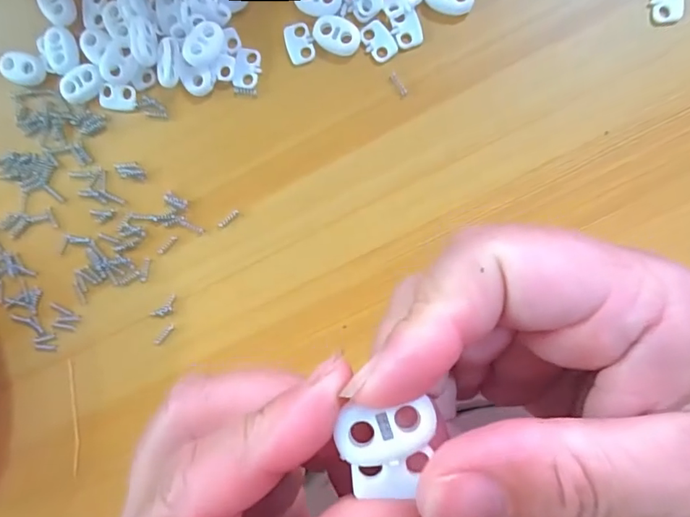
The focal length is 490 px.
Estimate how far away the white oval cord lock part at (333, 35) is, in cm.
22.5
